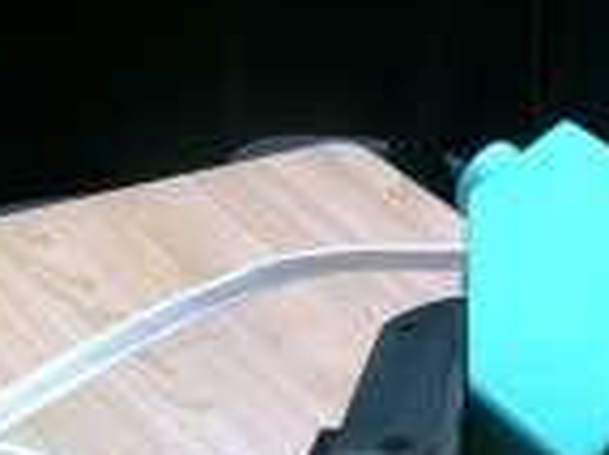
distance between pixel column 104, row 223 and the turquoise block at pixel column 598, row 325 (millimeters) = 540
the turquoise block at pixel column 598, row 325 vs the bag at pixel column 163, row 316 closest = turquoise block
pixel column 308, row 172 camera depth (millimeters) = 685
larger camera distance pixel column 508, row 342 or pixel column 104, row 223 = pixel column 104, row 223
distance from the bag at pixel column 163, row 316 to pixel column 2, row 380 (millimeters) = 199
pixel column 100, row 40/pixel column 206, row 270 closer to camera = pixel column 206, row 270
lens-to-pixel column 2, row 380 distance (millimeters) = 482
